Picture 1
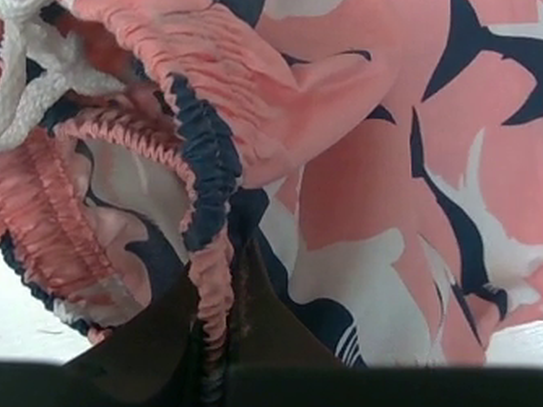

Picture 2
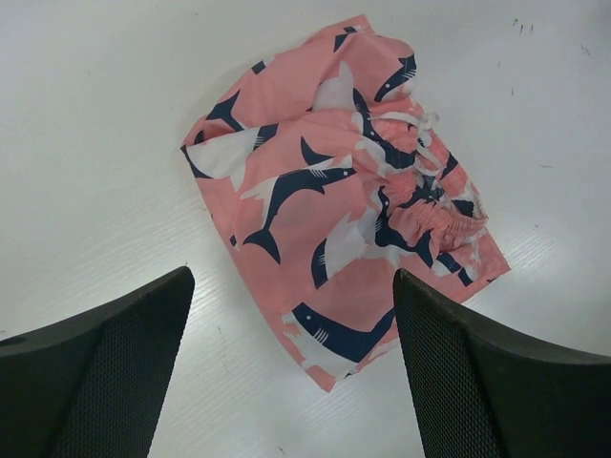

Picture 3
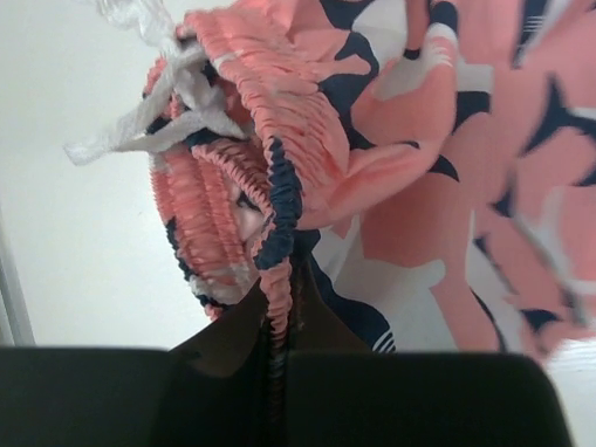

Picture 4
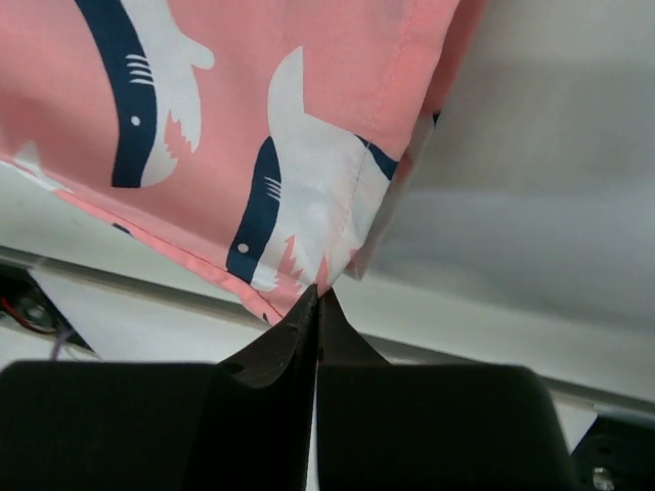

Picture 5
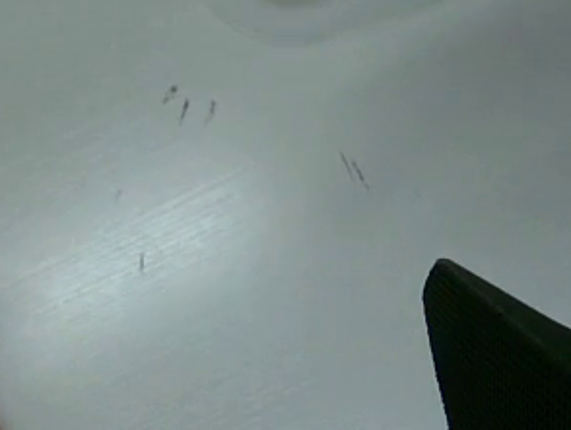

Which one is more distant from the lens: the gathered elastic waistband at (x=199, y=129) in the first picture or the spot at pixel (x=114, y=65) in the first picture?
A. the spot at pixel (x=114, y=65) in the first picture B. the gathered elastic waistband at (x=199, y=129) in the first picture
A
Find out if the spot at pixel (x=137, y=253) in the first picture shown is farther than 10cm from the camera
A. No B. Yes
B
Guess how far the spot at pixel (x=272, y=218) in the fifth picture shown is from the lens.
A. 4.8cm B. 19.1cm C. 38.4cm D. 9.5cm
C
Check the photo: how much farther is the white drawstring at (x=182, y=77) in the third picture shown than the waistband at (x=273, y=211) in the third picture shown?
2.1cm
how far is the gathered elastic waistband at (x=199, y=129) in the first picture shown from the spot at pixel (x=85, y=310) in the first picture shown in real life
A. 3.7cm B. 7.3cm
B
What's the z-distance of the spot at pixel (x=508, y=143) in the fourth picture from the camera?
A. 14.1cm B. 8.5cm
A
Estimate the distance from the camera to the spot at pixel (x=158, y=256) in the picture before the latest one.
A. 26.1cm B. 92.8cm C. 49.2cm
A
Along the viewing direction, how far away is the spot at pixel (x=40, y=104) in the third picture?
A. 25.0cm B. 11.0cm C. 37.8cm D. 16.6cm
C
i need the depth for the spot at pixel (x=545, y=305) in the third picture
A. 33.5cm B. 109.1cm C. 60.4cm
A
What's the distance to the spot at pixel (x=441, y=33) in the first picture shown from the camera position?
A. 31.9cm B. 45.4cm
A
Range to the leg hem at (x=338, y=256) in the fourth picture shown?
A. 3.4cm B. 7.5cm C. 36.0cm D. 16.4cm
D
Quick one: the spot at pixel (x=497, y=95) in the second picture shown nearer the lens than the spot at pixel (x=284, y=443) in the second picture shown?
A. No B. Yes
A
